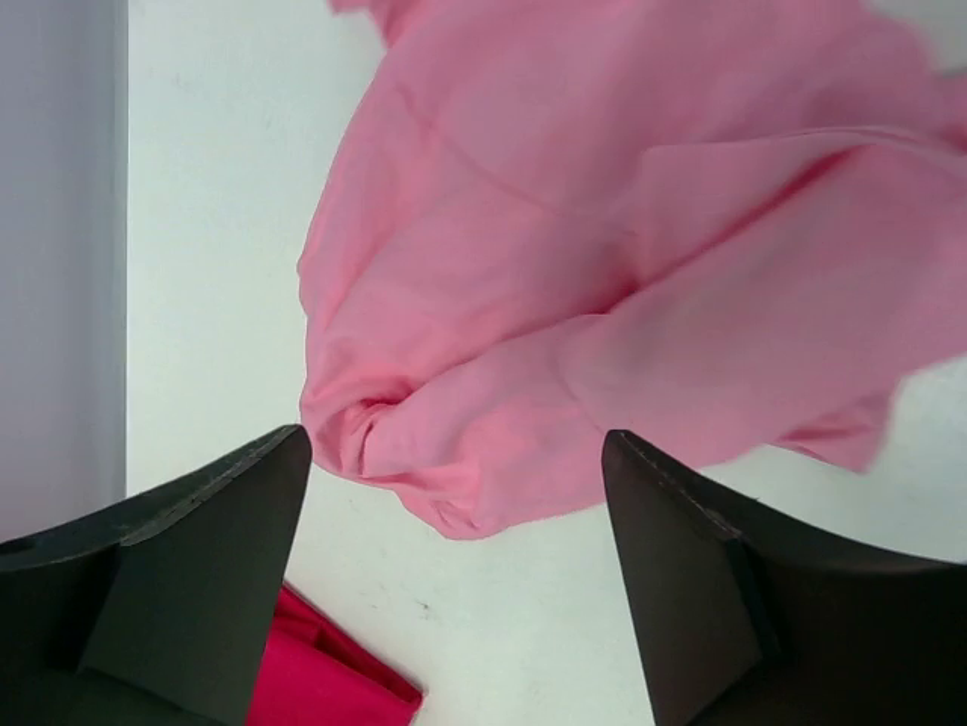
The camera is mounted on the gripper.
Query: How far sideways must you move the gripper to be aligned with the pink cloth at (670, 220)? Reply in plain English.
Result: The left/right displacement of the pink cloth at (670, 220) relative to the tool tip is 9.0 cm right.
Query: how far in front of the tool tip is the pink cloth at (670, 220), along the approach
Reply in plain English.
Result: Looking down the gripper's axis, the fingertips are behind the pink cloth at (670, 220) by 13.7 cm.
